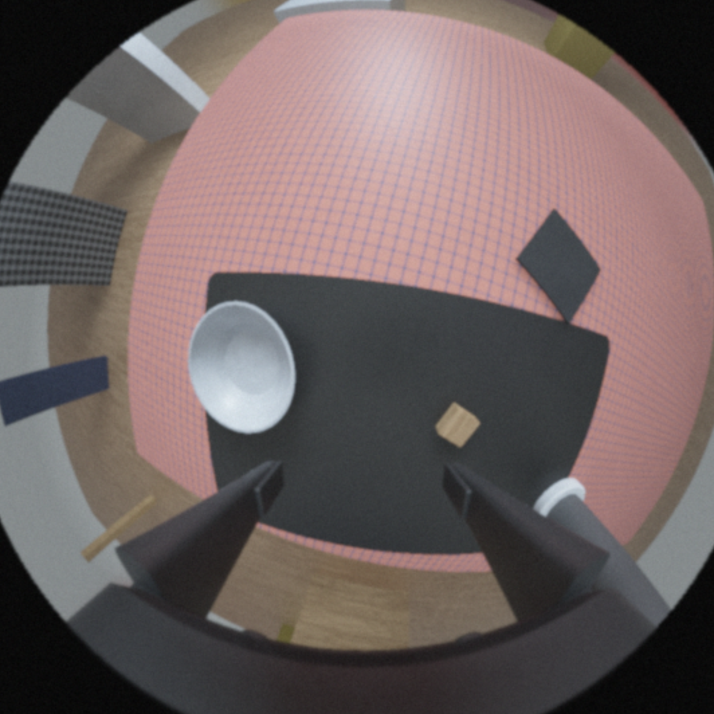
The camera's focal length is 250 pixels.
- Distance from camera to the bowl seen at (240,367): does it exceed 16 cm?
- Yes.
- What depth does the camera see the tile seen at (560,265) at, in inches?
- Approx. 7.4 in.
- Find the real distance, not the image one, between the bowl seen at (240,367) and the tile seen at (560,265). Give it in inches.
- Approx. 14.4 in.
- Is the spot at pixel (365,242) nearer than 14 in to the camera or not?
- Yes.
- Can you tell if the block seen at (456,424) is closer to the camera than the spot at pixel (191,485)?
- Yes.
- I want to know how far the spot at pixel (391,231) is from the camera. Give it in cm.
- Approx. 21.3 cm.
